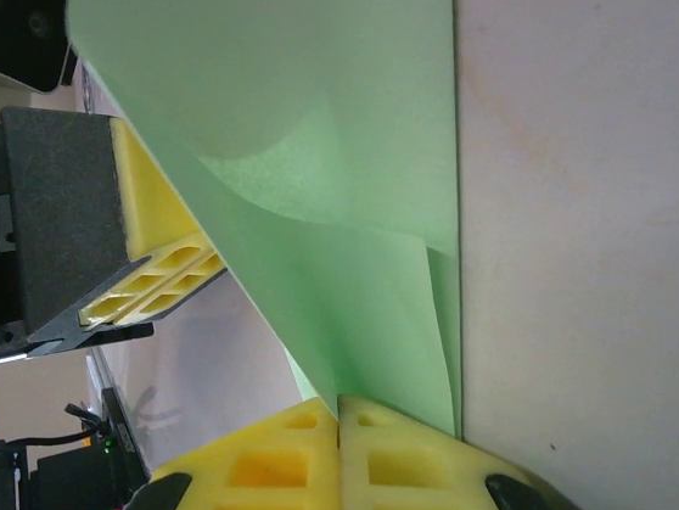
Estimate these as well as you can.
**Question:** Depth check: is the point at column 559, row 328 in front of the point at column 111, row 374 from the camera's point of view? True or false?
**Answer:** True

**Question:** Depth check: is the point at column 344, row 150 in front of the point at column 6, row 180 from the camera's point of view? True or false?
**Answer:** True

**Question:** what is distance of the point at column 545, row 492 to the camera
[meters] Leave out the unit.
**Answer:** 0.067

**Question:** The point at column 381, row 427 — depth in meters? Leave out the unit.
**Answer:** 0.078

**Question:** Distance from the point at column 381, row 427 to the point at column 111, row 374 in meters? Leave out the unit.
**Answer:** 0.469

